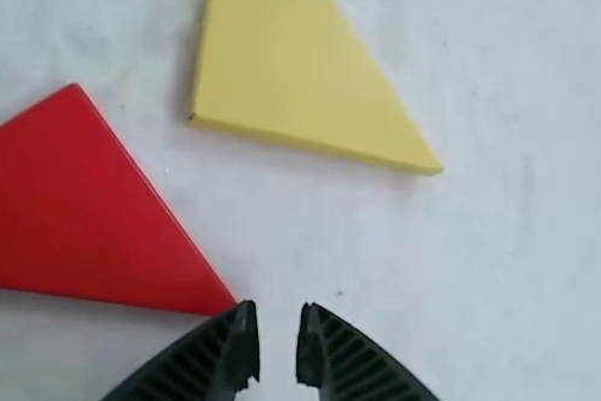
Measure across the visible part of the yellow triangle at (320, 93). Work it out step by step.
True size ≈ 3.7 cm
Endpoints: (308, 150), (339, 8)
Apparent size = √((339 - 308)² + (150 - 8)²) = 145 px
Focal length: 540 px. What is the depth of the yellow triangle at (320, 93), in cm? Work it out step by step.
Distance from the camera = focal length · true size / apparent size = 540 · 3.7 / 145 = 13.8 cm
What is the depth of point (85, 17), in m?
0.136
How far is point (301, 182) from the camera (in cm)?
15.0
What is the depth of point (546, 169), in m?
0.170
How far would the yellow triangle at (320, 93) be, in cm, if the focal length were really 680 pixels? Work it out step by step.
Distance from the camera = focal length · true size / apparent size = 680 · 3.7 / 145 = 17.4 cm
